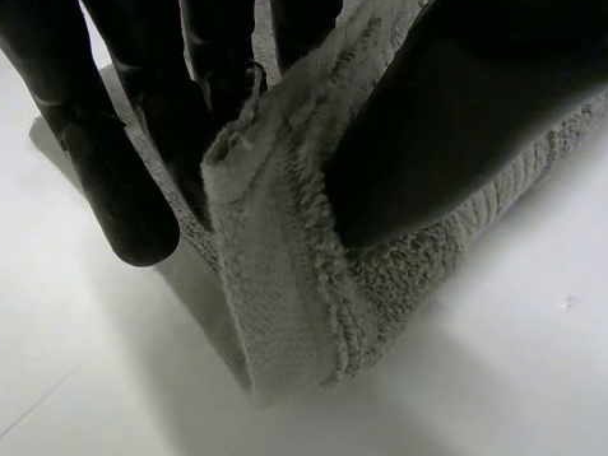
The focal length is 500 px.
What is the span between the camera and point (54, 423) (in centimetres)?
20.3

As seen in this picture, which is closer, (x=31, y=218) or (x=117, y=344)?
(x=117, y=344)

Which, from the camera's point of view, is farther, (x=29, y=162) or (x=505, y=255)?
(x=29, y=162)

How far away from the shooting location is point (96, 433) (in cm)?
19.4

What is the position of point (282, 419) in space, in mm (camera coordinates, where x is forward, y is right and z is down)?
(171, -8, 67)

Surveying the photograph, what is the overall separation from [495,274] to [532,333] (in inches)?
0.95

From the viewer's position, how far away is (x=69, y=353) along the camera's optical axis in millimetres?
223

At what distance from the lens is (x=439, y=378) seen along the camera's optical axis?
162 millimetres

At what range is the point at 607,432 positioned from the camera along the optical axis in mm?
140

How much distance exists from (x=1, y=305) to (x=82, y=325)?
64 millimetres

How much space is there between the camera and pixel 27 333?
241 mm

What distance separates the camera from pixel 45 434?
0.660ft

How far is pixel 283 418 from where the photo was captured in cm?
17.1

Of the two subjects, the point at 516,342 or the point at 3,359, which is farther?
the point at 3,359

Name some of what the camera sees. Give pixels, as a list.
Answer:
- towel [286, 278]

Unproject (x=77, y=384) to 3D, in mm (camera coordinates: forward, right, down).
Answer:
(212, -99, 68)

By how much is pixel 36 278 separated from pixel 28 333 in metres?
0.034

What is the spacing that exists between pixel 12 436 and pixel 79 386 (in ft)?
0.118
